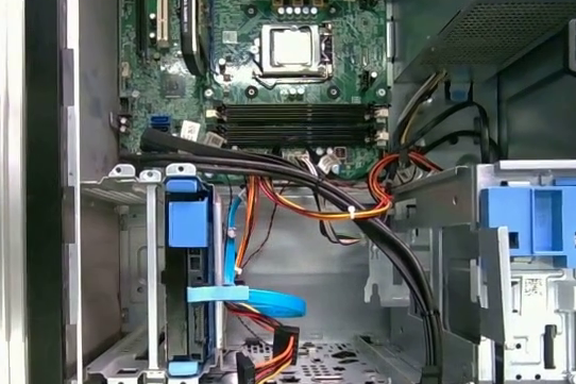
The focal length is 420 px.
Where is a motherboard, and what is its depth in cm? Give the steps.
Position in the image: (265, 68)
Opposite edges: (120, 80), (387, 80)
Size in pixels = 387 - 120 = 267 px
Actual size ≈ 24.3 cm
Distance = focal length · actual size / size in pixels = 420 · 24.3 / 267 = 38.2 cm
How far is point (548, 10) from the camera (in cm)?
26.9
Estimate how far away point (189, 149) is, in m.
0.310
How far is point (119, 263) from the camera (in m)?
0.391
